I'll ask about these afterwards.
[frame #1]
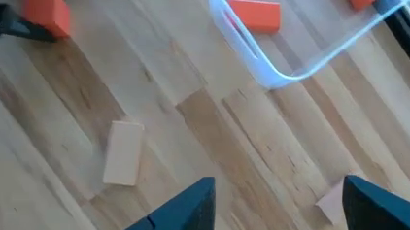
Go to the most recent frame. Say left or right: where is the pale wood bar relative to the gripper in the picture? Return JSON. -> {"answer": "left"}
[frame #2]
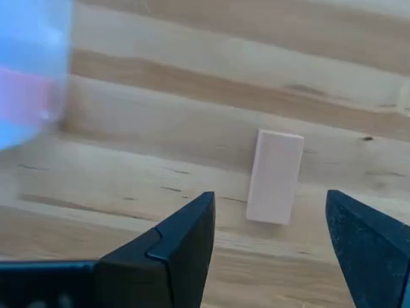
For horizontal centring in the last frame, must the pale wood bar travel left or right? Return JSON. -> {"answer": "left"}
